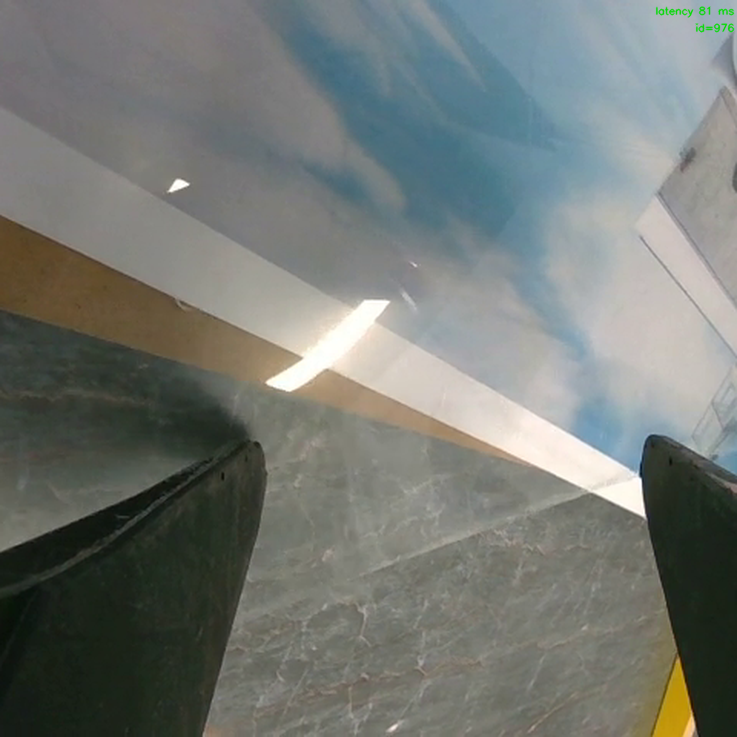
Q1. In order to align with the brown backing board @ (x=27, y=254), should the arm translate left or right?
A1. Left.

